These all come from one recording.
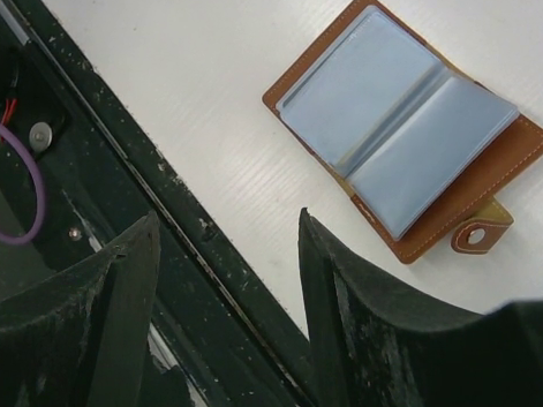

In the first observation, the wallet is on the right.
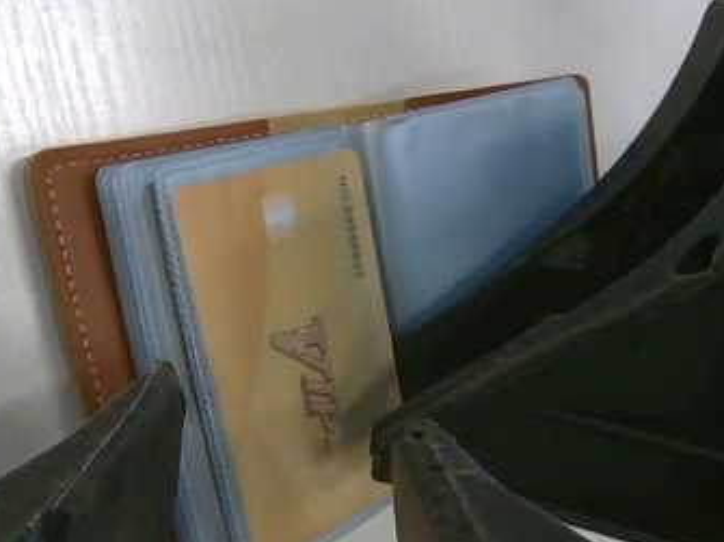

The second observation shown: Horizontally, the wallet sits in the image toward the left.
